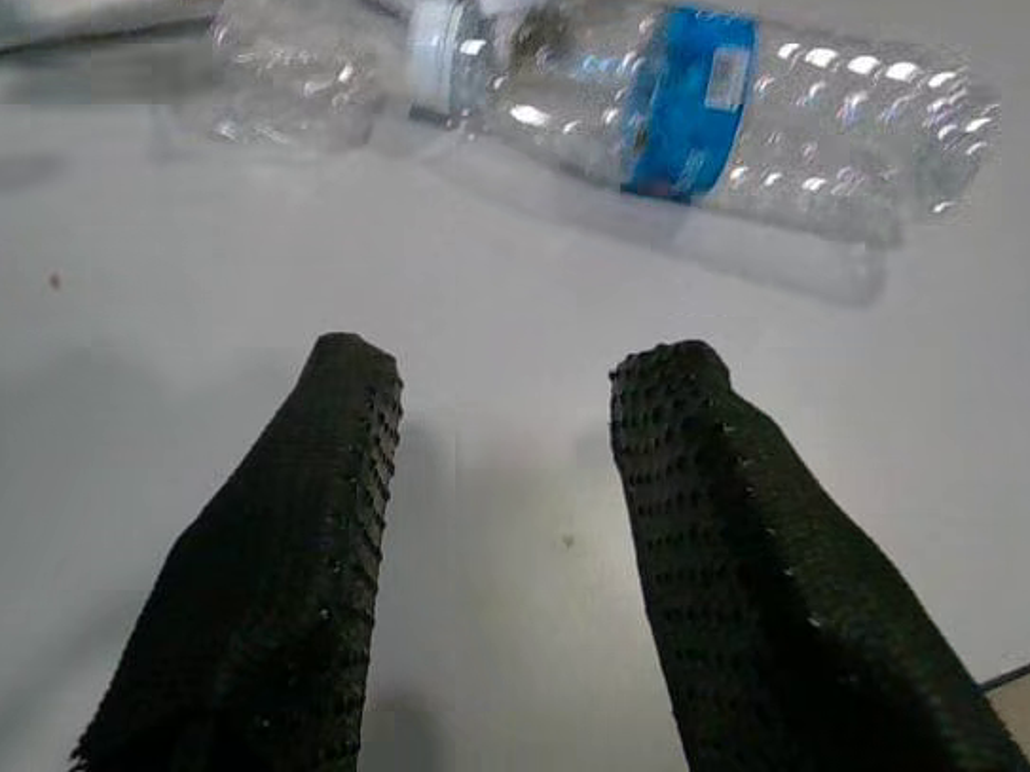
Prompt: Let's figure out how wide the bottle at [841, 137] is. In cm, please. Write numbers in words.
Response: Five centimetres.

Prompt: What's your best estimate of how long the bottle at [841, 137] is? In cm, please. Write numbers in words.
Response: Fifteen centimetres.

